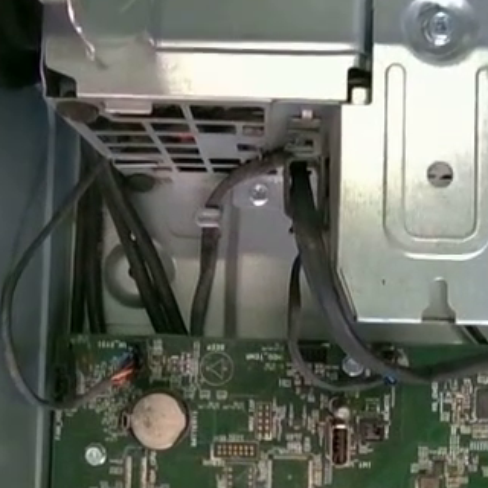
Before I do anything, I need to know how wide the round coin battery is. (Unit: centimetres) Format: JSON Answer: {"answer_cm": 2.0}
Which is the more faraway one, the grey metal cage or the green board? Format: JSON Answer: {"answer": "green board"}
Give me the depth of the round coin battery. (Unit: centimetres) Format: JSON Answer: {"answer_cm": 21.8}
